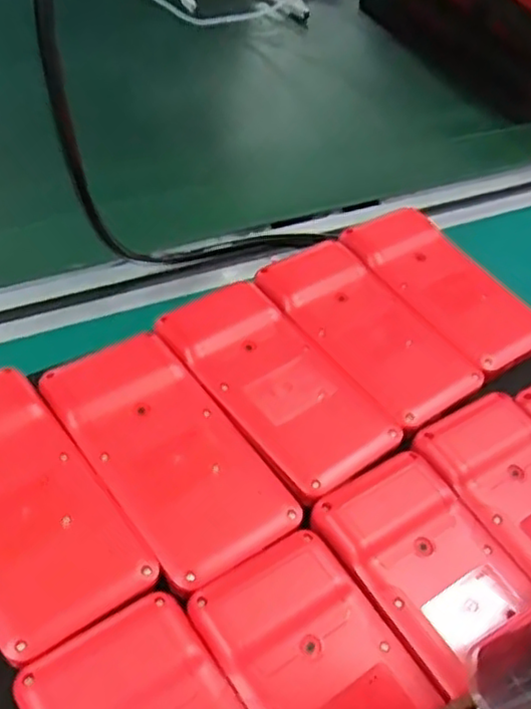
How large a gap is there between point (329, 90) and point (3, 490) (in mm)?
533

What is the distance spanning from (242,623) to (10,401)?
0.134 meters

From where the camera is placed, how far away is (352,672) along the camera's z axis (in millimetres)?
230

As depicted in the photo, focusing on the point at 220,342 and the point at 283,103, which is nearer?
the point at 220,342

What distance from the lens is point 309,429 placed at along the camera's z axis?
30.3 centimetres

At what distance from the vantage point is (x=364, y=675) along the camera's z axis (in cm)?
22.8

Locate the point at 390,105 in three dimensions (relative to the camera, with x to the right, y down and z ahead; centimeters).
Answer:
(11.9, -23.2, 67.1)

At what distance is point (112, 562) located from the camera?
0.244 metres

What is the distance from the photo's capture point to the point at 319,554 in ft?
0.838

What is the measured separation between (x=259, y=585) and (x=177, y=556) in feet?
0.109

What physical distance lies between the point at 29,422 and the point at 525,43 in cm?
61.4

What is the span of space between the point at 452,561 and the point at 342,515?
47mm

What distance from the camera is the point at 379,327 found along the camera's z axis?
353mm

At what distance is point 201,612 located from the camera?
0.771 ft

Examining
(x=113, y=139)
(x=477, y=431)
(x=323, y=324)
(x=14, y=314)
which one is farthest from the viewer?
(x=113, y=139)

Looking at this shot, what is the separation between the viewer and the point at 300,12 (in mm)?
764

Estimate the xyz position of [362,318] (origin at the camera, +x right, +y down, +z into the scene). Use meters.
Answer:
(0.050, -0.017, 0.354)

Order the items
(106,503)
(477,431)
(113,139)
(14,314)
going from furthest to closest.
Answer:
(113,139) → (14,314) → (477,431) → (106,503)

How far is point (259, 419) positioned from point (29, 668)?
0.454 feet

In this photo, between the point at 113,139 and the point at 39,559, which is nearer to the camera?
the point at 39,559

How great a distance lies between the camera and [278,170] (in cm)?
64.3

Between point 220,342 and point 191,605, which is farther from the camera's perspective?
point 220,342

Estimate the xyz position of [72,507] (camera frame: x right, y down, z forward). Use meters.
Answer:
(-0.075, 0.060, 0.256)
